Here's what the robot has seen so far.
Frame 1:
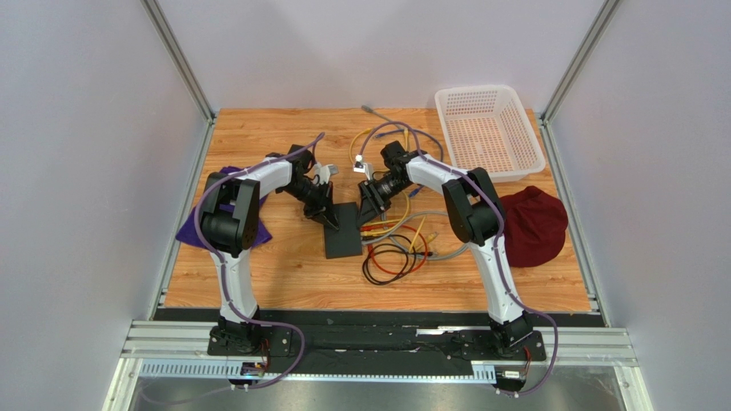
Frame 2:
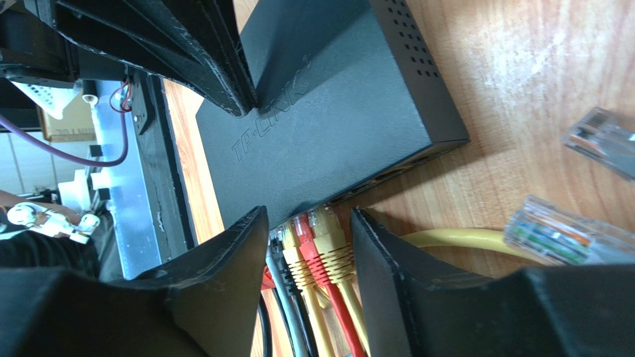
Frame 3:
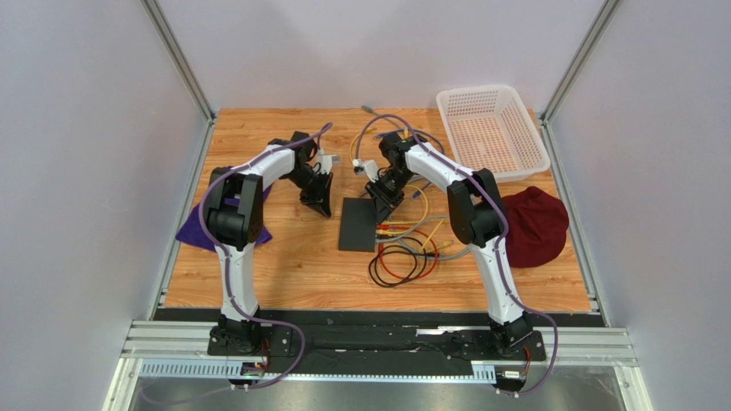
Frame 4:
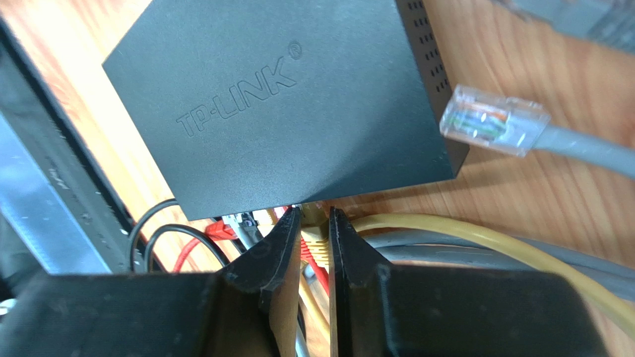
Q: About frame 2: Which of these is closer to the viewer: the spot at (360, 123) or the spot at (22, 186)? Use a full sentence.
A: Between the spot at (360, 123) and the spot at (22, 186), the one more in the foreground is the spot at (360, 123).
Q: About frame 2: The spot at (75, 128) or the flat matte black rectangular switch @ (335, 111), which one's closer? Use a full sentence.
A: Between the flat matte black rectangular switch @ (335, 111) and the spot at (75, 128), the lens is nearest to the flat matte black rectangular switch @ (335, 111).
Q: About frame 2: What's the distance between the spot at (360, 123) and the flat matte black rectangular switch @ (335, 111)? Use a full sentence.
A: Between the spot at (360, 123) and the flat matte black rectangular switch @ (335, 111), the distance is 1.3cm.
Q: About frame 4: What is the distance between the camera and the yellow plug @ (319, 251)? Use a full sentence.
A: The depth of the yellow plug @ (319, 251) is 14.5cm.
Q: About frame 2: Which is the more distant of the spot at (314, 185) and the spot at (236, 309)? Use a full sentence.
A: From the camera's viewpoint, the farther of the spot at (314, 185) and the spot at (236, 309) is the spot at (314, 185).
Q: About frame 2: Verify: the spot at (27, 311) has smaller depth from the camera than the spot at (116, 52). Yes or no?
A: yes
